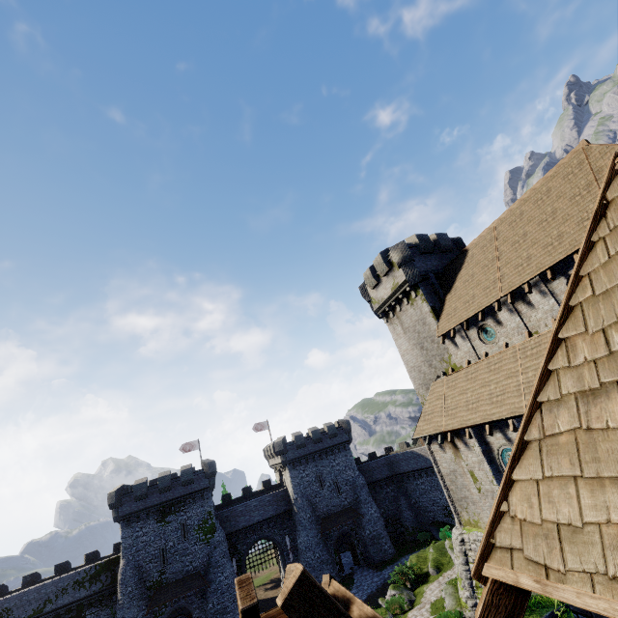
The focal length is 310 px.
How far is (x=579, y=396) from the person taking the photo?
8.80ft

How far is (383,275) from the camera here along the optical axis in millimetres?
27484

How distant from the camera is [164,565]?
112 feet

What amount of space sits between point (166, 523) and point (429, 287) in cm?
3890

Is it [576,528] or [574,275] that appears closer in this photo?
[576,528]

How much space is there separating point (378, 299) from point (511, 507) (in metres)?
26.8

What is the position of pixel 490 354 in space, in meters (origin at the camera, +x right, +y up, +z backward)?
(11.54, -2.92, -19.70)

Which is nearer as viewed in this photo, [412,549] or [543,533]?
[543,533]

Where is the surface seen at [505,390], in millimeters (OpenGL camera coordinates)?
(10225, -4246, -16078)

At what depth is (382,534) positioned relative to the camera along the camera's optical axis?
40469 mm

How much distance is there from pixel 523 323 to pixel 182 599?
42768mm

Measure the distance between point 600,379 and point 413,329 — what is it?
2435 cm

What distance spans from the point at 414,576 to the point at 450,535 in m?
7.00

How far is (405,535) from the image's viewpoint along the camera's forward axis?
143 feet

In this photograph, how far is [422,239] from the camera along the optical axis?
85.5ft

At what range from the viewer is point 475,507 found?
18.6 metres

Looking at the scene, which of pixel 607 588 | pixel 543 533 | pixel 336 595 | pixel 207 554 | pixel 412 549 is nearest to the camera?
pixel 607 588

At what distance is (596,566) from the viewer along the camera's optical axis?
212 cm

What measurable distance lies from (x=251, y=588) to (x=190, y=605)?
144ft

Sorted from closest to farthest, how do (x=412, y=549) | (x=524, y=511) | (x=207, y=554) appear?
(x=524, y=511) < (x=207, y=554) < (x=412, y=549)

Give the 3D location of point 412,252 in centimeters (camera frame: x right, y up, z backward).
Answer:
(865, 471, -2575)

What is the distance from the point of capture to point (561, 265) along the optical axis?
50.5ft
